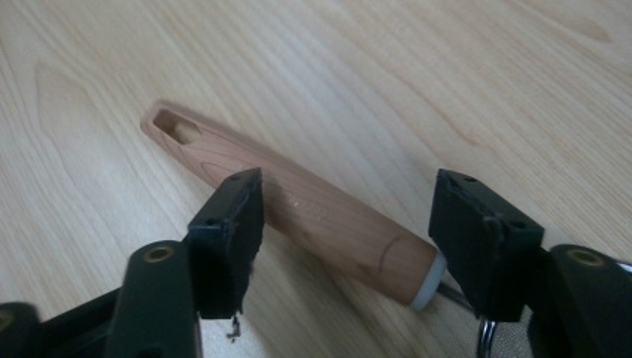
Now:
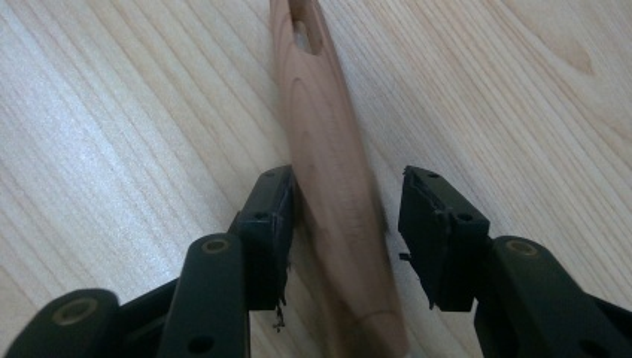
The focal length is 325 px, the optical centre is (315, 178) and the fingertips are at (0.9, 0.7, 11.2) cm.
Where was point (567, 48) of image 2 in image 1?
[582, 25]
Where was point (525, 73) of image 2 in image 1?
[548, 45]
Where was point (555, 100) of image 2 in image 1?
[581, 63]
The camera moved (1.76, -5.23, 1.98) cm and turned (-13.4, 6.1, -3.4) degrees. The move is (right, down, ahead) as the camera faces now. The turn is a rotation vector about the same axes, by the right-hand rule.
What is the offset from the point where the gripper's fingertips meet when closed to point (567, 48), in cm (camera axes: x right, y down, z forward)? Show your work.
Same point in image 1: (582, 25)
Lens distortion: small
Without the rotation = (582, 25) rotated by (13.4, -6.1, 3.4) degrees = (571, -45)
Shift in y = -45 - 48 = -93 px
Pixels from centre = -45 - 178 = -223 px
Depth = (focal length * move down - pixels from centre * move ahead) / shift = (325 * (-5.23) - (-223) * 1.98) / (-93) = (-1699.75 - (-441.54)) / (-93) = -1258.21 / (-93) = 13.5 cm
Right of the camera ≈ 10.6 cm
Down from the camera ≈ -5.5 cm
From the fingertips = (right, down, depth) - fingertips = (10.6, -5.5, 13.5) - (0.9, 0.7, 11.2) = (9.7, -6.2, 2.3) cm
Would closing now pinch that exact spot? no
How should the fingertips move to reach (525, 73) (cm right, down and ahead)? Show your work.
Same point in image 1: (548, 45)
Lens distortion: small
Without the rotation = (548, 45) rotated by (13.4, -6.1, 3.4) degrees = (534, -26)
Shift in y = -26 - 73 = -99 px
Pixels from centre = -26 - 178 = -204 px
Depth = (focal length * move down - pixels from centre * move ahead) / shift = (325 * (-5.23) - (-204) * 1.98) / (-99) = (-1699.75 - (-403.92)) / (-99) = -1295.83 / (-99) = 13.1 cm
Right of the camera ≈ 8.6 cm
Down from the camera ≈ -4.3 cm
From the fingertips = (right, down, depth) - fingertips = (8.6, -4.3, 13.1) - (0.9, 0.7, 11.2) = (7.7, -5.0, 1.9) cm
Would closing now pinch that exact spot? no
